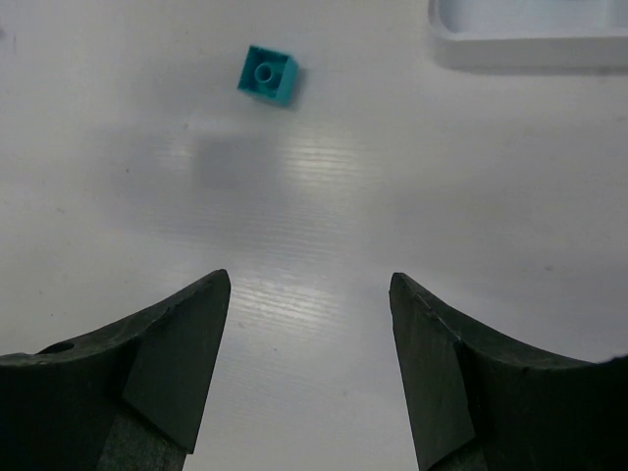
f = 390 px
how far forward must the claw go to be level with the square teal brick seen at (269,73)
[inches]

7.0 inches

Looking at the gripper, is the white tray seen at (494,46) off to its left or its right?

Right

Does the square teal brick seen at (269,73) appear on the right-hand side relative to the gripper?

No

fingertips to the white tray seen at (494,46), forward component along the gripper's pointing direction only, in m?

0.140 metres

